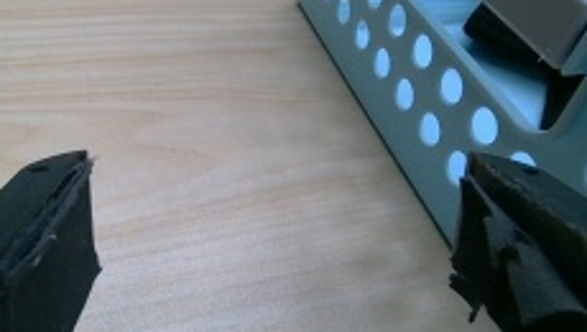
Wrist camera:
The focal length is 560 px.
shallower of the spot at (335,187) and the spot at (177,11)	spot at (335,187)
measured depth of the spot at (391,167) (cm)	18.6
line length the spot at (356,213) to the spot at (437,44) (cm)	5.3
